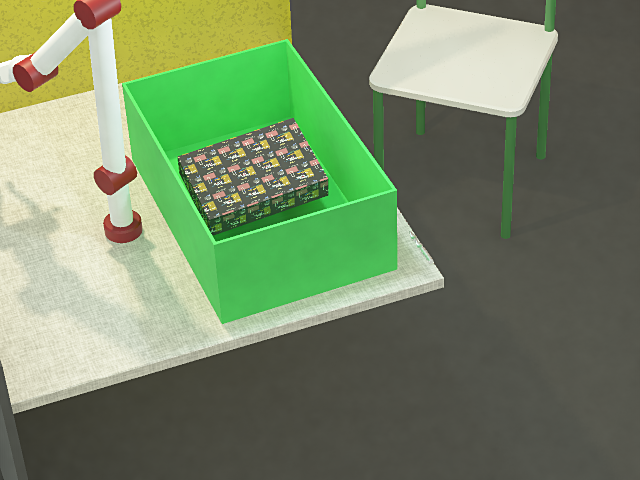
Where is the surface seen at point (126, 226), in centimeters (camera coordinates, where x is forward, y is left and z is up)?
(368.9, 42.3, 2.9)

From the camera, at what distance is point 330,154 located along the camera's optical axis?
149.64 inches

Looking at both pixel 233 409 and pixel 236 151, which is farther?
pixel 233 409

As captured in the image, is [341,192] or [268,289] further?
[341,192]

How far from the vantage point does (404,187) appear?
4.991 m

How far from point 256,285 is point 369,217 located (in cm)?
27.1

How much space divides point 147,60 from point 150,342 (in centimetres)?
93.6

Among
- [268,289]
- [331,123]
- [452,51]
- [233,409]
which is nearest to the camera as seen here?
[268,289]

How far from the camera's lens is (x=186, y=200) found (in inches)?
136.93

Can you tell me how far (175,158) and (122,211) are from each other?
29.9cm

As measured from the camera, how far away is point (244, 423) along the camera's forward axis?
4.308 meters

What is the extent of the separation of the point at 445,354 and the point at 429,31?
3.114ft

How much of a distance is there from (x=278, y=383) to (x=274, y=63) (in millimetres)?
933

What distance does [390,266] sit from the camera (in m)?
3.593

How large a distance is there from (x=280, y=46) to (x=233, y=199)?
44.8 centimetres

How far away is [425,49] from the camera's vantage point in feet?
15.489

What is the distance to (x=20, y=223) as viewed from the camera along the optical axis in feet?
12.345

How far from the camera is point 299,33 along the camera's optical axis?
561.0 centimetres

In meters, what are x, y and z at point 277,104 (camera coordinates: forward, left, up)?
(3.980, 0.100, 0.319)

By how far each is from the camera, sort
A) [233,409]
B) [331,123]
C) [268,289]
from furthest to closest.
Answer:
1. [233,409]
2. [331,123]
3. [268,289]

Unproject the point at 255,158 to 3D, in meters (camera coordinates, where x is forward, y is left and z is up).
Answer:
(3.693, 0.141, 0.178)

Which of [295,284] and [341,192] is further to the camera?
[341,192]

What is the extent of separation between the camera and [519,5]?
5.689 metres
